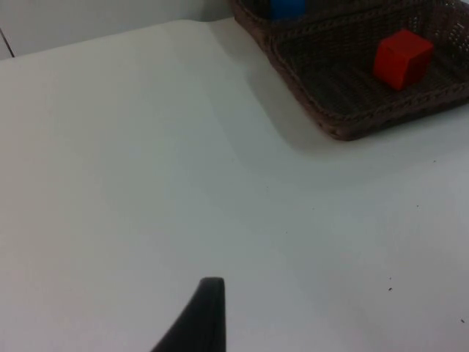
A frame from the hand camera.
The real-world width of the red cube is close to 2.8 in.
The red cube sits 22.0 in from the camera.
